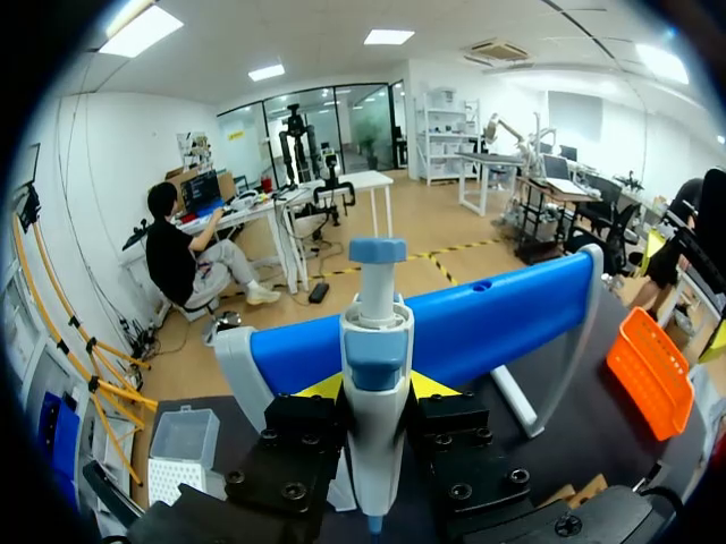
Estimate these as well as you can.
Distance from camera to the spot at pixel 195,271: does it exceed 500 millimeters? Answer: yep
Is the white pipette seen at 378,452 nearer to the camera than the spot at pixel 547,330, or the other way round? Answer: Pretty sure it's the white pipette seen at 378,452.
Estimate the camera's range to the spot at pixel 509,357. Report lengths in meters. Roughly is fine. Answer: About 0.15 meters from the camera.
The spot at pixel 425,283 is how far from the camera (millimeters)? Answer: Roughly 1797 millimeters from the viewpoint.
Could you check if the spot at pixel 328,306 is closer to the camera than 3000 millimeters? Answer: yep
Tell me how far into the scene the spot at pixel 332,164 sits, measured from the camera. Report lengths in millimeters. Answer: 1199 millimeters, roughly.
